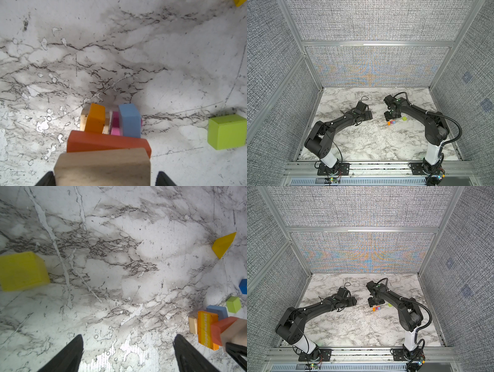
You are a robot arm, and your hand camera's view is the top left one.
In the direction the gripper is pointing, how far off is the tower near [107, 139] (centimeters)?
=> about 2.0 centimeters
